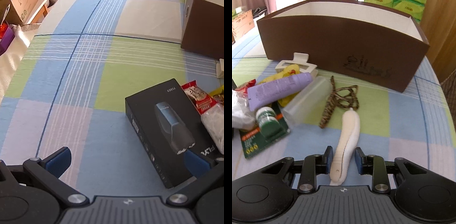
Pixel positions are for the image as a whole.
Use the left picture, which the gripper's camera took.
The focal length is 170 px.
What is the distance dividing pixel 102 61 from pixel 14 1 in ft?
3.201

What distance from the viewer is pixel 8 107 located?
11.51 inches

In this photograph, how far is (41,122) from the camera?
27.2 centimetres

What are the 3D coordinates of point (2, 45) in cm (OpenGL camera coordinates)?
(-60.4, 35.0, -75.2)

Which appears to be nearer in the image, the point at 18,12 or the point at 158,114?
the point at 158,114

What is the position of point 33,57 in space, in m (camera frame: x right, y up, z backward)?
(-0.175, 0.117, -0.343)

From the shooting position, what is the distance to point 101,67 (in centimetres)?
31.2

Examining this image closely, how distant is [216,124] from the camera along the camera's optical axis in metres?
0.171

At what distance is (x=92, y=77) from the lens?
0.998 feet

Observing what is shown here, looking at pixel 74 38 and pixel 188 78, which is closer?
pixel 188 78

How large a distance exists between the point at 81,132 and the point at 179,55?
23.5 cm

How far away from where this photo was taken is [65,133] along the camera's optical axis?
0.857 feet

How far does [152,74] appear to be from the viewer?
0.973 ft

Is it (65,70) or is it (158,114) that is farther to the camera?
(65,70)

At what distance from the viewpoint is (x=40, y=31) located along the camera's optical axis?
1.249 feet

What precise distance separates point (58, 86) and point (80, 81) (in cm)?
4.2

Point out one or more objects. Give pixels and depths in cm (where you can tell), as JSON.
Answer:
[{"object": "clear wrapped pack", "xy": [220, 128]}, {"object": "red packet", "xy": [199, 98], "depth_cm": 23.4}, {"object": "black box", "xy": [161, 126], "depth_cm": 20.3}]

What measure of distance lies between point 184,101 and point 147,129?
0.064 meters
